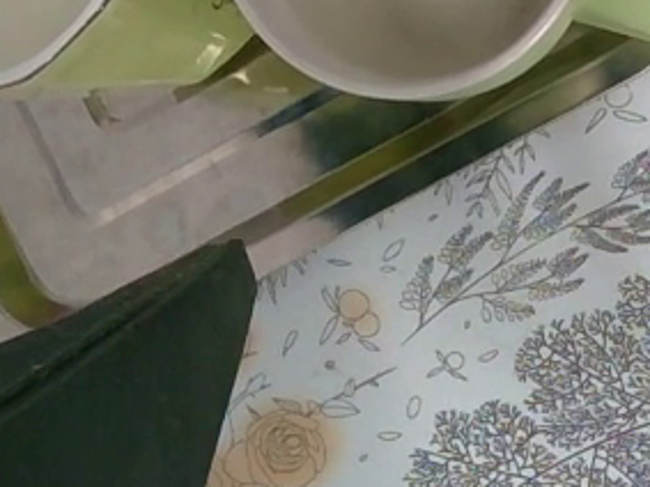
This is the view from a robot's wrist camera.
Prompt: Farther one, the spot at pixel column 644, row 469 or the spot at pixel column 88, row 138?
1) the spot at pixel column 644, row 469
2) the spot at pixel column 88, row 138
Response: 2

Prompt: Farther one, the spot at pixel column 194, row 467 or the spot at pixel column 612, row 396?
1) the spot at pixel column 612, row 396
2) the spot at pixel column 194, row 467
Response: 1

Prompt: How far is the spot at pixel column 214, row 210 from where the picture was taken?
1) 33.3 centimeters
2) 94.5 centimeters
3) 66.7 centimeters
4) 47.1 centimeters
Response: 1

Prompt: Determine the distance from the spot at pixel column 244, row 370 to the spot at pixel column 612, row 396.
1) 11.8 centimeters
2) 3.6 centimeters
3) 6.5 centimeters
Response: 1

